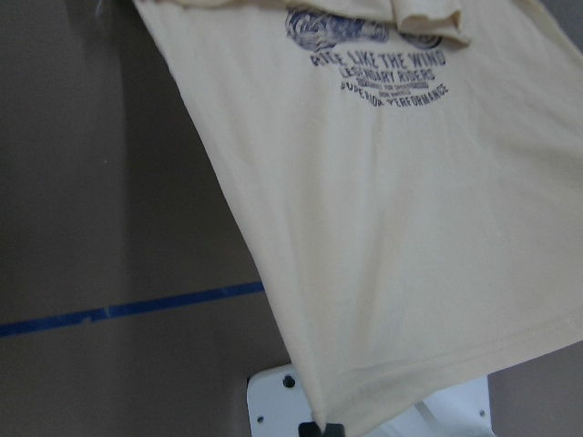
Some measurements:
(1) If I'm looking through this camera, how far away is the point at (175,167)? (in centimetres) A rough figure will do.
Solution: About 35 centimetres from the camera.
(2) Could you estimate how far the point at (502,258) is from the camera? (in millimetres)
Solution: About 346 millimetres.
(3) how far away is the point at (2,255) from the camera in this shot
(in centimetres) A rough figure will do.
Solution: 32 centimetres, roughly.
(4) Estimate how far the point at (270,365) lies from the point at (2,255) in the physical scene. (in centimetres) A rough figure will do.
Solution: That's roughly 23 centimetres.
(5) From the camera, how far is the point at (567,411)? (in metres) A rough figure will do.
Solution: 0.44 metres or so.
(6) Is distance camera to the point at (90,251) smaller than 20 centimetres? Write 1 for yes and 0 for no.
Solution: 0
